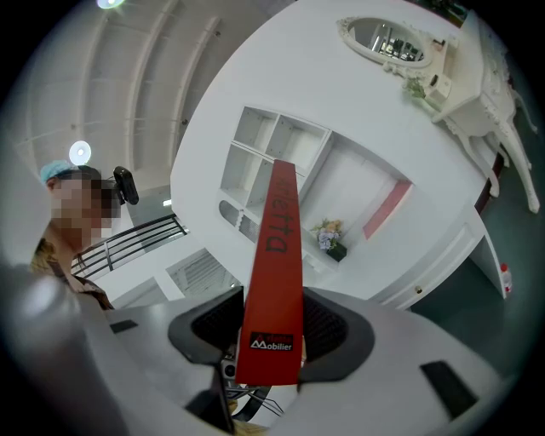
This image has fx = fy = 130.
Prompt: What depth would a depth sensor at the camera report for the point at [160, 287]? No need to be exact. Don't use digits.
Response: One hundred twenty-nine centimetres.

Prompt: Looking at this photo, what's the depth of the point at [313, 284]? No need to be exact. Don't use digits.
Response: One hundred centimetres.

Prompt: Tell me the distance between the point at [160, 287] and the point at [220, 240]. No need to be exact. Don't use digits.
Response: One hundred nine centimetres.

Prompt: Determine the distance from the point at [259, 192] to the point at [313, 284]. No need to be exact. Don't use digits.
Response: Eighty-nine centimetres.

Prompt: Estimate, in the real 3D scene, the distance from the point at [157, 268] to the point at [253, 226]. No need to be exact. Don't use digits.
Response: One hundred seventy-two centimetres.

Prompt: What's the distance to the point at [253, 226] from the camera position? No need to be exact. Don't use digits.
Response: One hundred four centimetres.

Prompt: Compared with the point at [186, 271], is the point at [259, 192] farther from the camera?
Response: Nope.

